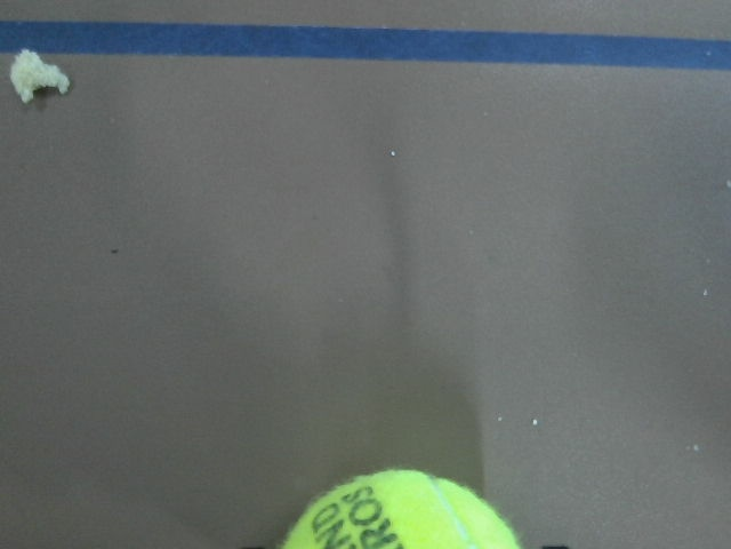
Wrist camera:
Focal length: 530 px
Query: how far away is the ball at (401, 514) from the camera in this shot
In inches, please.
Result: 4.7 in
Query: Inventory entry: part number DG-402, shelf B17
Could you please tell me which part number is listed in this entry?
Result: The part number listed is DG-402.
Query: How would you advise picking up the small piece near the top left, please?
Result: Pinch it lightly, as it may crumble.
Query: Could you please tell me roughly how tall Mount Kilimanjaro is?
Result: Mount Kilimanjaro is about 5,895 metres tall.
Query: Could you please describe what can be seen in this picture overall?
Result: A bright yellow-green tennis ball with dark lettering is partly visible at the bottom, resting on a plain brownish-grey surface. A blue stripe runs across the top, with a small, pale, crumbly-looking piece just below it on the left. A few tiny specks are scattered over the surface.
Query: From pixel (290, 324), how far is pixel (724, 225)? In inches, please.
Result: 5.7 in
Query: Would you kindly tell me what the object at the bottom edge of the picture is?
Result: It is a yellow-green tennis ball.
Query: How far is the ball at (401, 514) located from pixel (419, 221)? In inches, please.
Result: 3.4 in
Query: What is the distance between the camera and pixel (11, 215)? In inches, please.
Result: 6.3 in
